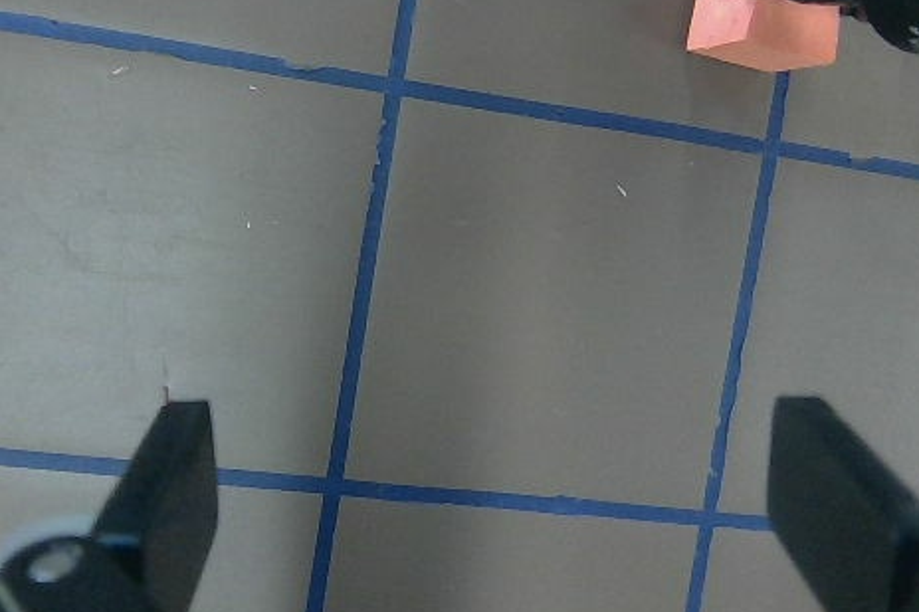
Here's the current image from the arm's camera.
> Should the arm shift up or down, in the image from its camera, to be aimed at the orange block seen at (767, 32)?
up
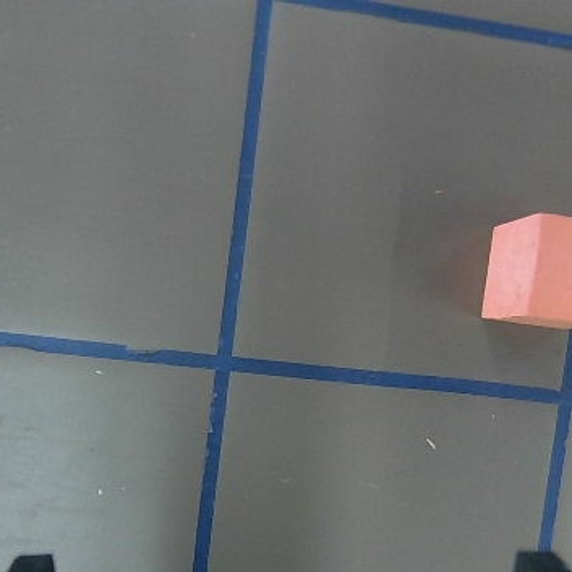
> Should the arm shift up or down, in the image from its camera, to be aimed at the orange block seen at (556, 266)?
up
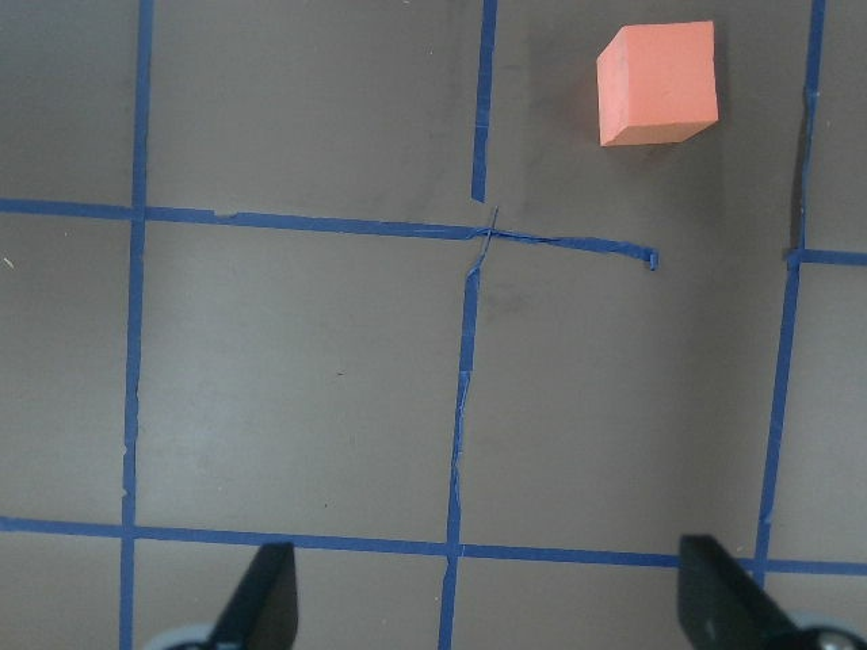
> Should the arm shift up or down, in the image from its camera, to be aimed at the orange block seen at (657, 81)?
up
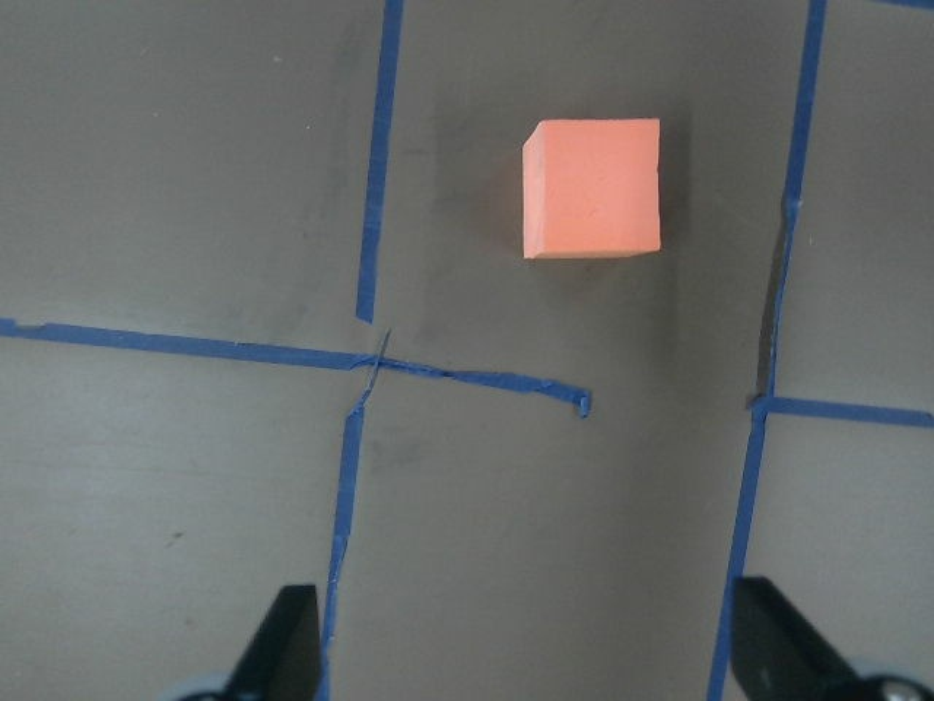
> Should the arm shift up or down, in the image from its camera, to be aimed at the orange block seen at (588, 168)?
up
